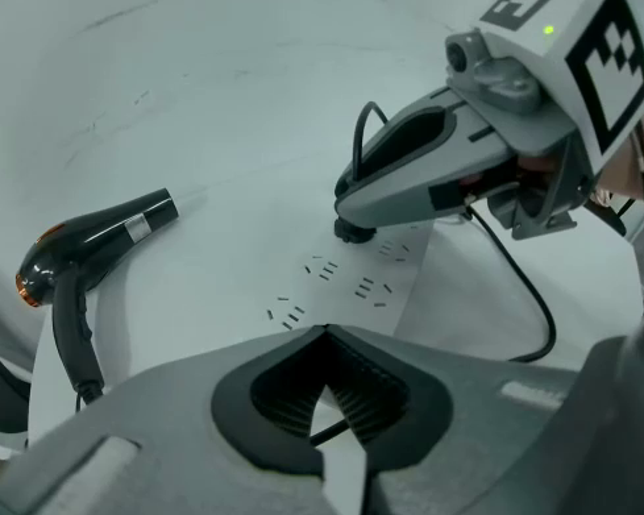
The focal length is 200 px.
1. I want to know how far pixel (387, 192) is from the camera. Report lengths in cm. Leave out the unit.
9.7
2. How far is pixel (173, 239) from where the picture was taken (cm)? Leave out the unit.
22.6
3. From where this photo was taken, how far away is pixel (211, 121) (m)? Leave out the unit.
0.245
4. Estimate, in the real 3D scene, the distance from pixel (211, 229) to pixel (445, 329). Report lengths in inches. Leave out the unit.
10.5
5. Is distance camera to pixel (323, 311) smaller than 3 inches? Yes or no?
No.
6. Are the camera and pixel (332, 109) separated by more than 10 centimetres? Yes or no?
Yes.
